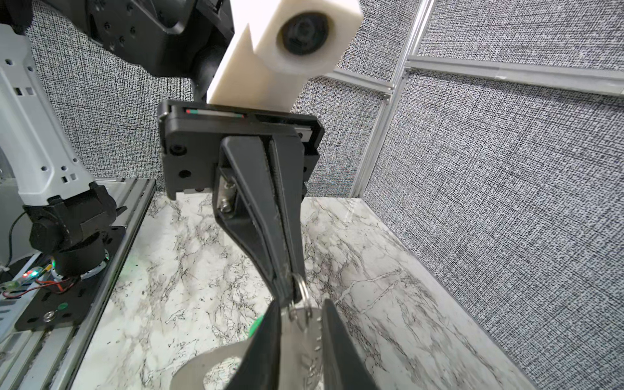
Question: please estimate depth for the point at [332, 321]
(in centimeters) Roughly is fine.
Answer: Roughly 8 cm from the viewpoint.

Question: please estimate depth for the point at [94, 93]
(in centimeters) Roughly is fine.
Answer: Roughly 53 cm from the viewpoint.

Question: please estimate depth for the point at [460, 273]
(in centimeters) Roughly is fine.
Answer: Roughly 56 cm from the viewpoint.

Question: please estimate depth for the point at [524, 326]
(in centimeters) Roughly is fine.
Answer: Roughly 45 cm from the viewpoint.

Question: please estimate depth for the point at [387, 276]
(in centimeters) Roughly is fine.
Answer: Roughly 54 cm from the viewpoint.

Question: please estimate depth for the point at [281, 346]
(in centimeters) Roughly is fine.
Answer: Roughly 9 cm from the viewpoint.

